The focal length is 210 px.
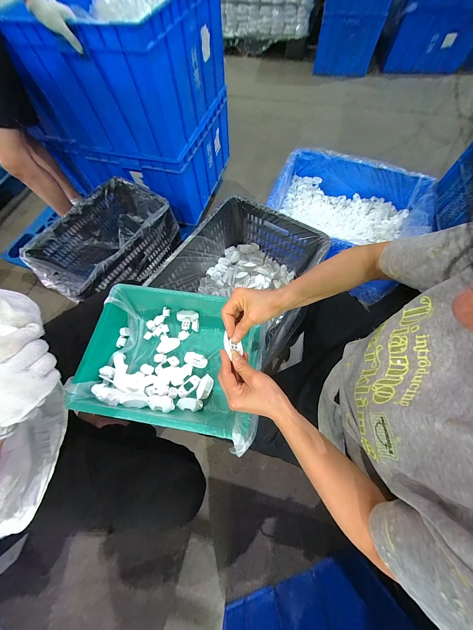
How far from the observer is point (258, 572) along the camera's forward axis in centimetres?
78.2

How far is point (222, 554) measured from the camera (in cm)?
80.5

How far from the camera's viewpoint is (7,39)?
27.38 inches

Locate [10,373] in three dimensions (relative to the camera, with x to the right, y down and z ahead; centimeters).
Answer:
(-26.7, 6.9, 25.0)

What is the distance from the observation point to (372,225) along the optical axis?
113.2 cm

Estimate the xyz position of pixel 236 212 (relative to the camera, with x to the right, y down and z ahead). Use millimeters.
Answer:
(-1, -354, 732)

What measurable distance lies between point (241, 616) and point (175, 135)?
176.7 centimetres

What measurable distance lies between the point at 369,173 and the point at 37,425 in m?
1.586

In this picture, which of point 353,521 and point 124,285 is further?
point 124,285

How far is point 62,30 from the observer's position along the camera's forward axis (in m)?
0.617

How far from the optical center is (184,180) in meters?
1.052

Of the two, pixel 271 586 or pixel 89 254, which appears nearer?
pixel 271 586

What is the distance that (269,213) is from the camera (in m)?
0.657

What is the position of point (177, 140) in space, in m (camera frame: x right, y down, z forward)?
(-0.246, -0.723, 0.879)

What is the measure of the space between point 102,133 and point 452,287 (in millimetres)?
1307

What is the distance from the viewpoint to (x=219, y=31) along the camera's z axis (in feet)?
2.995

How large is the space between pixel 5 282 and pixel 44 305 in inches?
8.74

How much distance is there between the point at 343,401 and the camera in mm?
355

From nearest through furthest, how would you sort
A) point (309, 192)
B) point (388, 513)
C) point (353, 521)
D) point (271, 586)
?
1. point (388, 513)
2. point (353, 521)
3. point (271, 586)
4. point (309, 192)

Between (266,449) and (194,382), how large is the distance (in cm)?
22.1

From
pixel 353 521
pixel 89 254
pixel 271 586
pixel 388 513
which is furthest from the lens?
pixel 89 254

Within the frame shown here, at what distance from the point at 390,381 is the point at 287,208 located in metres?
1.232

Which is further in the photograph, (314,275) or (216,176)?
(216,176)
